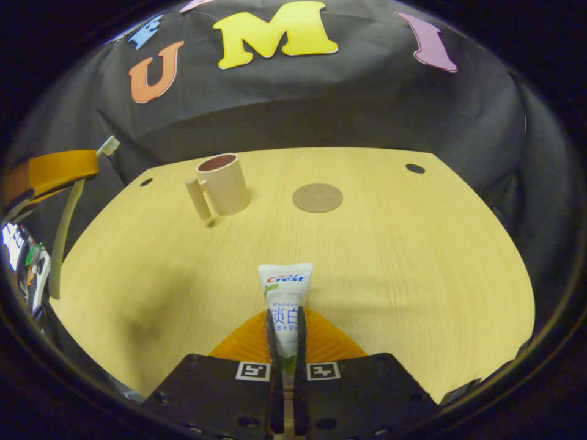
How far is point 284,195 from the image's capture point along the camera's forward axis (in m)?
0.375

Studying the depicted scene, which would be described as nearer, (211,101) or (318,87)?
(318,87)

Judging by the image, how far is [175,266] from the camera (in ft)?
0.854

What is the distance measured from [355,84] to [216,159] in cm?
40.9

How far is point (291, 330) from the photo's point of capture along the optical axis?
105mm

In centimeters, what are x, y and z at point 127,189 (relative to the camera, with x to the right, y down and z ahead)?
(-64.1, -14.3, 54.2)

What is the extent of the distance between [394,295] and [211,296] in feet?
0.748

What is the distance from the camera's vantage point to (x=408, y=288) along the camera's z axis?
0.198 metres

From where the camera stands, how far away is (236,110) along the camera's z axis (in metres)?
0.471

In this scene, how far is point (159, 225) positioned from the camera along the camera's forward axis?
0.344m

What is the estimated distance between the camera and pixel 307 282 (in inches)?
6.30

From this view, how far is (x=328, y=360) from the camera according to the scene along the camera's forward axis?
0.225ft

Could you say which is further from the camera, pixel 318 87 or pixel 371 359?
pixel 318 87

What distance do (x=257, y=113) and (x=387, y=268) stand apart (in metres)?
0.538

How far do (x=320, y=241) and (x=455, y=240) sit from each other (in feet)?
0.766

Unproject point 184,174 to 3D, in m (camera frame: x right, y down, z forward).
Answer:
(-0.336, -0.162, 0.522)

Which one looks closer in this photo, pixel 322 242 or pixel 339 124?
pixel 322 242
